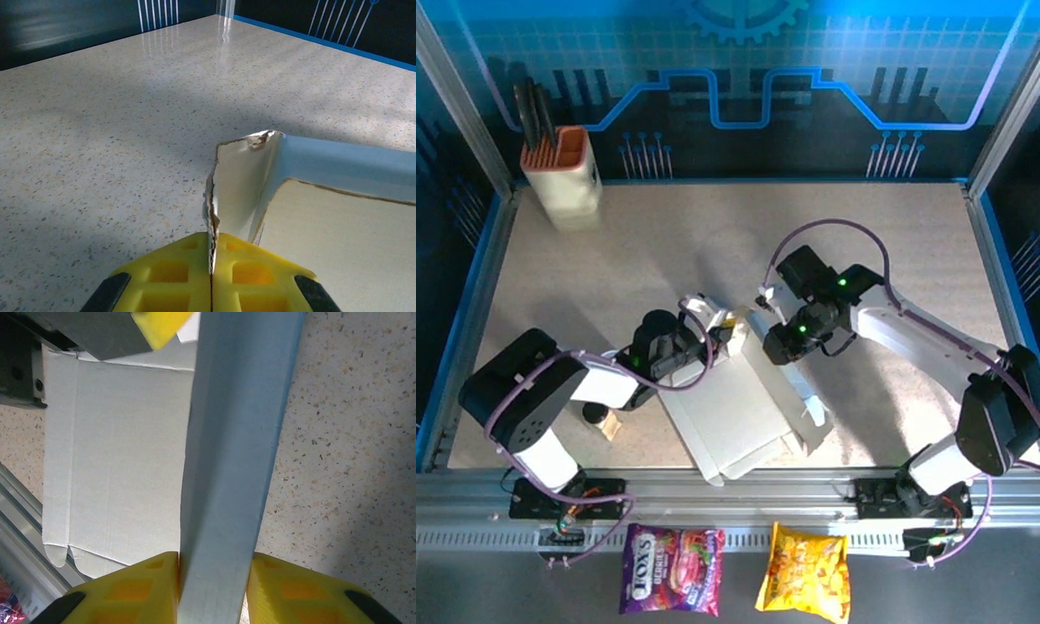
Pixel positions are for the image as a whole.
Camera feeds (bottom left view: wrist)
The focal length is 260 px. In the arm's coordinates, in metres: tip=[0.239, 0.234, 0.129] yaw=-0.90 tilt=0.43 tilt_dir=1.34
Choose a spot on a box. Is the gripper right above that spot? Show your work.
Box: pixel (234, 442)
Spot straight below the gripper: (212, 565)
Gap right in the picture: about 0.010 m
Gap up in the picture: about 0.045 m
Picture right, in the arm's axes = (cos(yaw), sin(yaw)) = (cos(-0.90), sin(-0.90)) = (0.622, -0.783)
Picture up, in the arm's axes = (-sin(yaw), cos(yaw)) = (0.783, 0.622)
Move = gap right * picture right + gap up * picture up = 0.010 * (0.622, -0.783) + 0.045 * (0.783, 0.622) = (0.041, 0.020) m
Goal = tip + move = (0.239, 0.234) + (0.041, 0.020) = (0.280, 0.254) m
Length of the move = sqrt(0.041^2 + 0.020^2) = 0.046 m
Lined up (within 0.02 m)? 0.046 >= 0.02, so no
